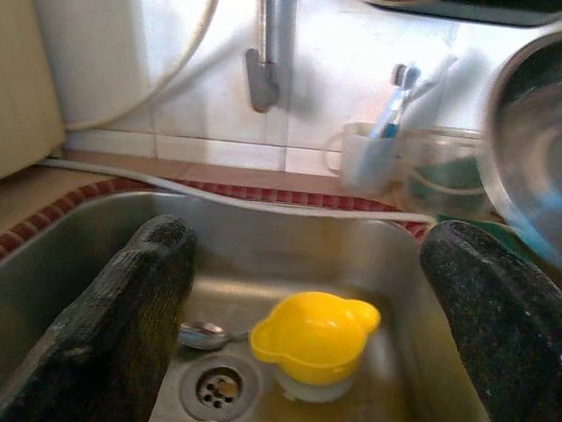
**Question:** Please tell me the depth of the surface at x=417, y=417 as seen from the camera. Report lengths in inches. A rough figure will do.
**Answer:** Approximately 13 inches

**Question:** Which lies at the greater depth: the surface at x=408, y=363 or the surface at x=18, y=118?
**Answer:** The surface at x=18, y=118

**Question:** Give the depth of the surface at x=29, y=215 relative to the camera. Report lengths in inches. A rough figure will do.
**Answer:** Approximately 15 inches

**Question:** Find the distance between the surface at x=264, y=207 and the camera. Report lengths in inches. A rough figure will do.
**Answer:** Approximately 17 inches

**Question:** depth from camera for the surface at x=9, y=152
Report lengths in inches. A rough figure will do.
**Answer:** Approximately 16 inches

